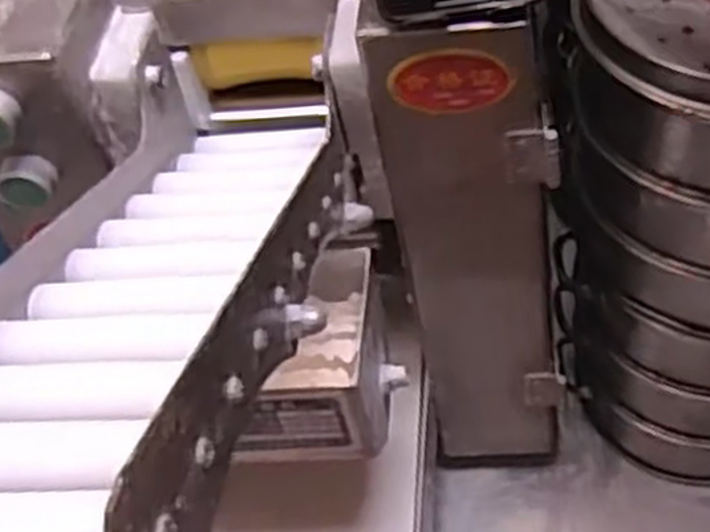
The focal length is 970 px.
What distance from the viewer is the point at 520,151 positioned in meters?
0.481

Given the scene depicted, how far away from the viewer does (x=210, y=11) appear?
0.534 metres

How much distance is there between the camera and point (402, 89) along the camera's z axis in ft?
1.509

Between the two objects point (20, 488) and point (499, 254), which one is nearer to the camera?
point (20, 488)

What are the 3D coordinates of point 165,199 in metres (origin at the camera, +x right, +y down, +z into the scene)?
(-0.093, -0.034, 0.497)

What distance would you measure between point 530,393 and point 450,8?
0.311m

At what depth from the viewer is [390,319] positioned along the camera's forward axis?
652 millimetres

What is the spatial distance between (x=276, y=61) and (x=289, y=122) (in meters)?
0.046

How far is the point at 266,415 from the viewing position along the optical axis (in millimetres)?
509

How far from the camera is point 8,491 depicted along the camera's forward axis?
336mm

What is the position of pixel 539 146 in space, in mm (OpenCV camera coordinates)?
(93, -60, 480)

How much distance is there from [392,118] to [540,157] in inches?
3.07

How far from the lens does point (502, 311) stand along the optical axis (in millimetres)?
590

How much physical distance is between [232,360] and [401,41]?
180mm

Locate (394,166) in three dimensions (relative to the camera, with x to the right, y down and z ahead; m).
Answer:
(0.021, -0.052, 0.505)

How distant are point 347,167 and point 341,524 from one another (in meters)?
0.235

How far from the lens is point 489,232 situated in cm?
53.5

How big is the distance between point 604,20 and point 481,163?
0.097 m

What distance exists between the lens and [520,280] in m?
0.560
